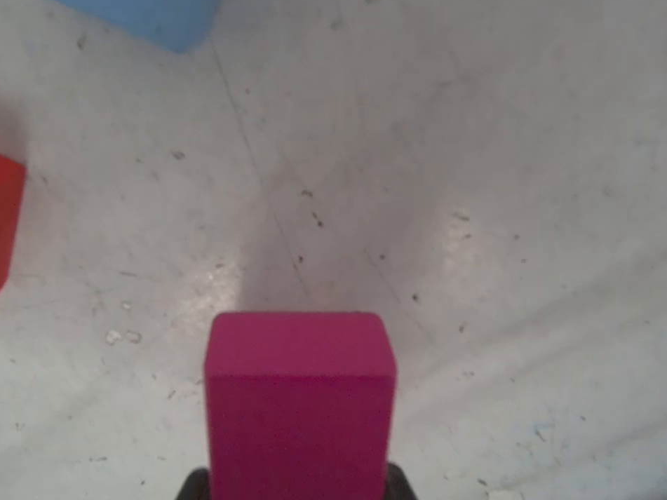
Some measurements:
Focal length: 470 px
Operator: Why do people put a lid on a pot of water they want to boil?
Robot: A lid keeps the heat in, so the water boils sooner.
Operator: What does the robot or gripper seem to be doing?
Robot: It seems to be picking up or moving a block over a pale, scuffed surface.
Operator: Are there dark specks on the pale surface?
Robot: Yes, there are several.
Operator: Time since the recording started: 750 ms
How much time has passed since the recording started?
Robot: 750 ms
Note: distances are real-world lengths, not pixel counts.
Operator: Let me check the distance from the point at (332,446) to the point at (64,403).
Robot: 13.9 centimeters.
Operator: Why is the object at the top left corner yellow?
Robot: The object at the top left corner is blue, not yellow.
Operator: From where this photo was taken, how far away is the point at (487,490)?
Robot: 18.4 centimeters.
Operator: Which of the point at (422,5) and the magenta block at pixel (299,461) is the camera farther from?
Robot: The point at (422,5).
